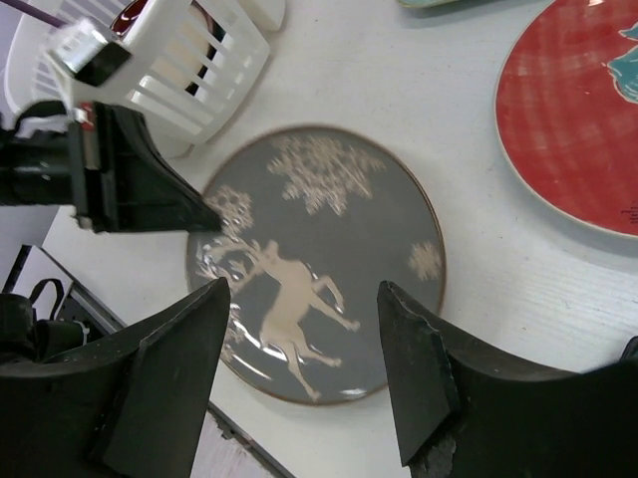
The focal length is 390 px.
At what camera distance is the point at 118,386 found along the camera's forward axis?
0.226 feet

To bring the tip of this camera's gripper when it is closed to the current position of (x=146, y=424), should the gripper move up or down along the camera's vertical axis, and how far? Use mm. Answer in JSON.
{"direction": "down", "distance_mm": 21}

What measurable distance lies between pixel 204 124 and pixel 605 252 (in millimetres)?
428

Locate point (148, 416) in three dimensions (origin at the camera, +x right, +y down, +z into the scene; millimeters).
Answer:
(-36, 36, 81)

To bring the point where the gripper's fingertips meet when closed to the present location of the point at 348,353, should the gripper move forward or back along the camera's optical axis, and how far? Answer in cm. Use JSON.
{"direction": "forward", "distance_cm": 14.5}

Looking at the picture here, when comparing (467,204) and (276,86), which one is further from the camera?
(276,86)

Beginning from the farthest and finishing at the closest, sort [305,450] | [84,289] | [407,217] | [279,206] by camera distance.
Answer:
[84,289] > [305,450] > [279,206] > [407,217]

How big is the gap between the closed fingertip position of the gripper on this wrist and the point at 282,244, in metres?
0.162

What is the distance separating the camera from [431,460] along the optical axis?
83 millimetres

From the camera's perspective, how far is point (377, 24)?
1.362 ft

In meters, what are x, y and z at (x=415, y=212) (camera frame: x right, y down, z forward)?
(0.068, -0.023, 0.279)

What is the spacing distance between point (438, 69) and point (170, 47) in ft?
0.858

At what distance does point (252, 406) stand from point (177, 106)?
13.12 inches

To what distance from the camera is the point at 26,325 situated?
45.6 centimetres

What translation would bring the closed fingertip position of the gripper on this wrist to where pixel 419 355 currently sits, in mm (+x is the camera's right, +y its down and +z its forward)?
(30, 9, -57)

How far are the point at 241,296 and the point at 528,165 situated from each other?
0.237m

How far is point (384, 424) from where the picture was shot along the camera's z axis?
30.1 cm

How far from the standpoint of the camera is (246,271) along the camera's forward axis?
1.044ft

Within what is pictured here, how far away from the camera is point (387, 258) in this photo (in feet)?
0.943

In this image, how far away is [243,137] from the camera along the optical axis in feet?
1.584

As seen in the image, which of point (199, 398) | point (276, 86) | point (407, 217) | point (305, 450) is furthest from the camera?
point (276, 86)

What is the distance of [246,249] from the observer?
318 millimetres

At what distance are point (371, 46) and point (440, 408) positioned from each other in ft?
1.362

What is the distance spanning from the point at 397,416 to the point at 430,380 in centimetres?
4.2

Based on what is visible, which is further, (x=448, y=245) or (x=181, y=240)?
(x=181, y=240)

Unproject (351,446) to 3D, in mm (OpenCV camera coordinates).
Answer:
(26, 162, 310)
